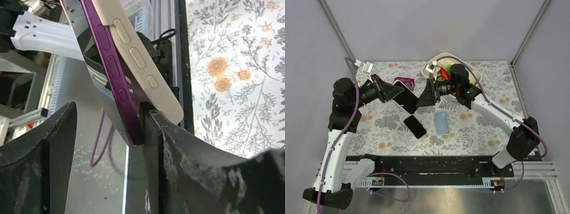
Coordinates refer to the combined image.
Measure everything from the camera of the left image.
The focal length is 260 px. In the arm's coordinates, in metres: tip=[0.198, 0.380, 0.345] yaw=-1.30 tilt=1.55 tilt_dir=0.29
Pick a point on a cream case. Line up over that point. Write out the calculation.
Cream case: pixel (132, 56)
Spot straight below the gripper: (277, 202)
Error right in the image ≈ 0.039 m (as if seen from straight overhead; perspective puts the point's pixel left of the landing spot)
Error up in the image ≈ 0.001 m
Image right, in the arm's axes = (cos(yaw), sin(yaw)) = (cos(-1.30), sin(-1.30)) = (0.267, -0.964)
Image up, in the arm's axes = (-sin(yaw), cos(yaw)) = (0.964, 0.267)
Move = error right × image right + error up × image up = 0.039 × (0.267, -0.964) + 0.001 × (0.964, 0.267) = (0.011, -0.037) m
New position = tip + move = (0.198, 0.380) + (0.011, -0.037) = (0.209, 0.343) m
Length of the move = √(0.011² + (-0.037)²) = 0.039 m
Already lined up (within 0.02 m)? 0.039 ≥ 0.02, so no
